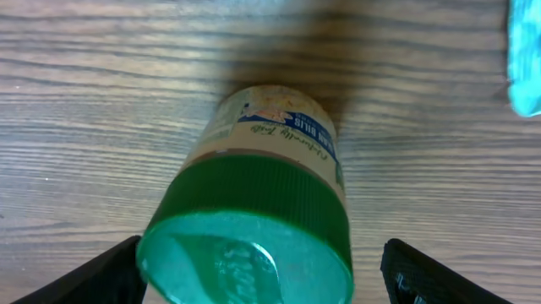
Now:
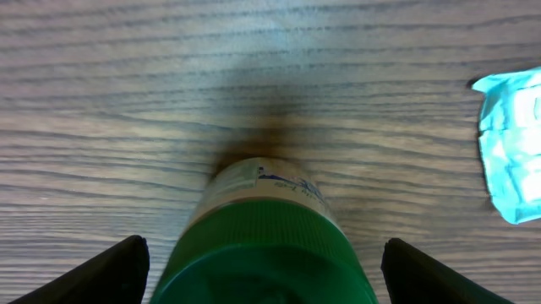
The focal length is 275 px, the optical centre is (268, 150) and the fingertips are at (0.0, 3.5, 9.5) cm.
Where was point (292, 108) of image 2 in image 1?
out of view
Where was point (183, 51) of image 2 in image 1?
out of view
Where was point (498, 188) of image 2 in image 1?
[521, 71]
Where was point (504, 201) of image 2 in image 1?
[525, 88]
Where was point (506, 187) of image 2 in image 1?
[532, 70]
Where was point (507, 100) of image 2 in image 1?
out of view
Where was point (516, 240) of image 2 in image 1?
[530, 136]
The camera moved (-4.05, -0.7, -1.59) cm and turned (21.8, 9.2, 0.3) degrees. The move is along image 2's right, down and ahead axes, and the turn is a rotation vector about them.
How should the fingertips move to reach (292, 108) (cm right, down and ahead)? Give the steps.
Same point in image 1: out of view, so can't triangulate
Estimated depth ~ 14.2 cm
Right of the camera = (x - centre x) * depth / focal length = (292 - 268) * 14.2 / 275 = 1.2 cm
Down from the camera = (y - centre y) * depth / focal length = (108 - 150) * 14.2 / 275 = -2.2 cm
From the fingertips = (right, down, depth) - fingertips = (1.2, -2.2, 14.2) - (0.0, 3.5, 9.5) = (1.2, -5.7, 4.7) cm
Between the fingers? no
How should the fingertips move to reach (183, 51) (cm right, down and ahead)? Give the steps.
Same point in image 1: out of view, so can't triangulate
Estimated depth ~ 13.5 cm
Right of the camera = (x - centre x) * depth / focal length = (183 - 268) * 13.5 / 275 = -4.2 cm
Down from the camera = (y - centre y) * depth / focal length = (51 - 150) * 13.5 / 275 = -4.9 cm
From the fingertips = (right, down, depth) - fingertips = (-4.2, -4.9, 13.5) - (0.0, 3.5, 9.5) = (-4.2, -8.4, 4.0) cm
Between the fingers? no
